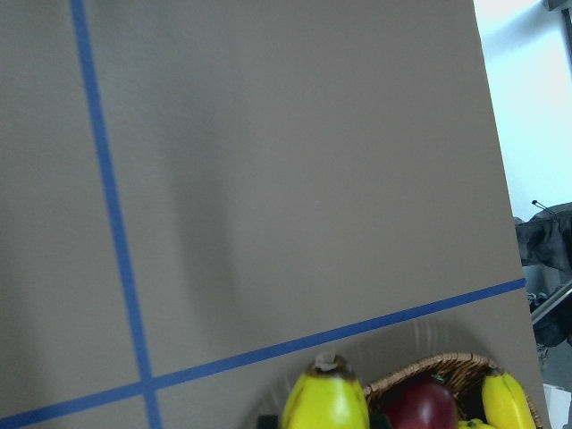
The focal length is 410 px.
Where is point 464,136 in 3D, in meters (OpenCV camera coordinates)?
(0.191, -0.082, 0.441)

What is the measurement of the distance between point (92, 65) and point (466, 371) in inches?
16.78

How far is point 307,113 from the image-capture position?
387mm

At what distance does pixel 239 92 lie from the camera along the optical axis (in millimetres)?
367

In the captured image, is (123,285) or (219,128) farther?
(219,128)

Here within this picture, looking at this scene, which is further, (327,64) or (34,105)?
(327,64)

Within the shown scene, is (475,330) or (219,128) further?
(475,330)

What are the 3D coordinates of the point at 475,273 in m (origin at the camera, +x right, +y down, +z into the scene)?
(0.199, 0.064, 0.434)

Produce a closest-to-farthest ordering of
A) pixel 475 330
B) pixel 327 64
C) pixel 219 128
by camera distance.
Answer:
pixel 219 128 < pixel 327 64 < pixel 475 330

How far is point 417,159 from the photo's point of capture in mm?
422

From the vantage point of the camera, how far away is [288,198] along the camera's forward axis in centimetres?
37.6

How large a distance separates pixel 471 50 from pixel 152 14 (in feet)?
1.09

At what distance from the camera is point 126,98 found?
33.7cm

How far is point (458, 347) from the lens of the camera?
422 mm

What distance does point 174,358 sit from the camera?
1.107ft

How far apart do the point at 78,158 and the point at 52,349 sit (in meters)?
0.15

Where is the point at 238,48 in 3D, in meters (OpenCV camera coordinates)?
(-0.043, -0.147, 0.369)

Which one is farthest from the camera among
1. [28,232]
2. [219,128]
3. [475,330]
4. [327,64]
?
[475,330]

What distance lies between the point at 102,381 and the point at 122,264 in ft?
0.30

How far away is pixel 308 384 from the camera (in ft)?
0.51

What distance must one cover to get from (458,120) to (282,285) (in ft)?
0.85

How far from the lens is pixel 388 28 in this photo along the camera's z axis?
42.0 centimetres

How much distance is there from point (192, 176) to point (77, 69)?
122mm
